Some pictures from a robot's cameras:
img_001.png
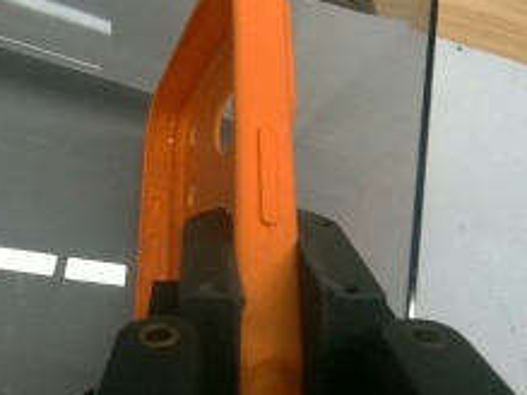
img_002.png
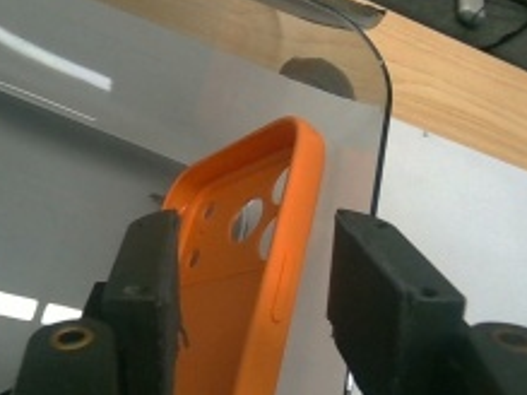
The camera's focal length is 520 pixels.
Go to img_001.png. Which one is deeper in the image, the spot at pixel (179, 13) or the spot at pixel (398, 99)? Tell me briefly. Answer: The spot at pixel (179, 13) is more distant.
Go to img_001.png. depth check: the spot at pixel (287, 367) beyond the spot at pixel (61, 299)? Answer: nope
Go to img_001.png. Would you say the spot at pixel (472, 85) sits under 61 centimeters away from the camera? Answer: yep
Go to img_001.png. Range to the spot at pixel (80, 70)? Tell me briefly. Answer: Roughly 18.2 centimeters.
